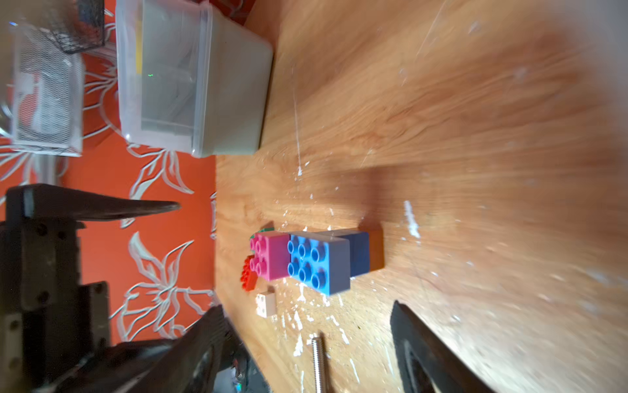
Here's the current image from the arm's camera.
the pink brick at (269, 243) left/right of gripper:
Left.
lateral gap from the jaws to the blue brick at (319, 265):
0.007m to the right.
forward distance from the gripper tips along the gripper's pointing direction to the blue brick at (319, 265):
0.048m.
